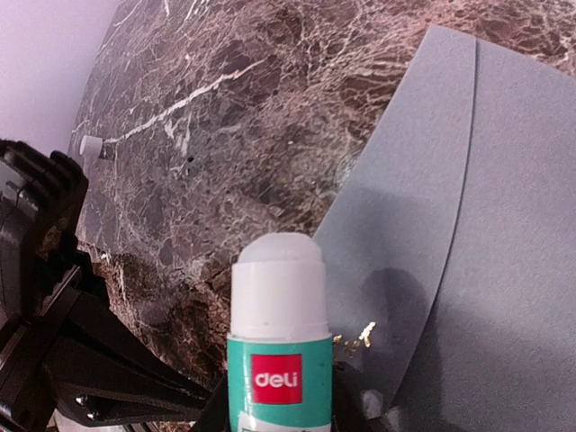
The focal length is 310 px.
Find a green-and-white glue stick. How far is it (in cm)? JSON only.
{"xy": [279, 342], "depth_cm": 5.7}
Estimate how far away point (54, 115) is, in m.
0.477
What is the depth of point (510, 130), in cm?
6.8
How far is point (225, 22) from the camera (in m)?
0.169
